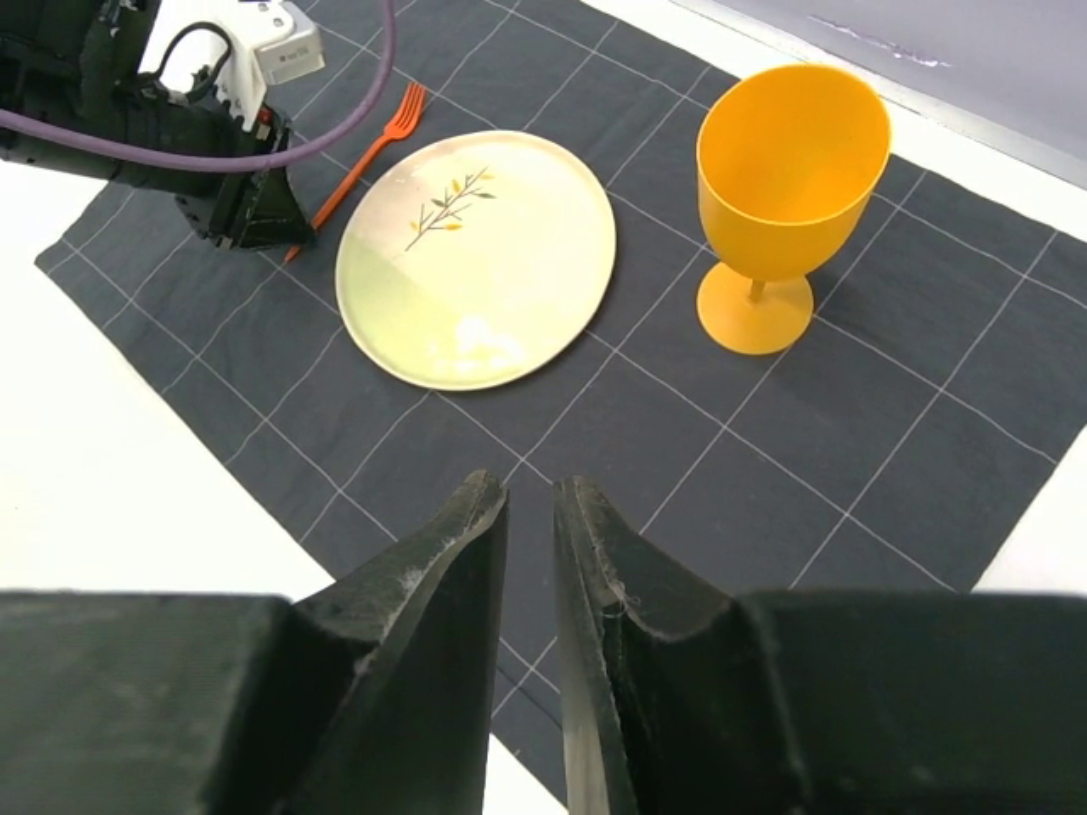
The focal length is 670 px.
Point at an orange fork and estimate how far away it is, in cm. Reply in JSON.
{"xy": [401, 126], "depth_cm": 54.5}
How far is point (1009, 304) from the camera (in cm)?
40.9
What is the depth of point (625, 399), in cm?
44.1
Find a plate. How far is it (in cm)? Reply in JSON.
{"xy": [478, 258], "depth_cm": 48.9}
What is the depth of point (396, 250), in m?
0.51
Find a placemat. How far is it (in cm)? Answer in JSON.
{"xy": [877, 454], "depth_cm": 39.9}
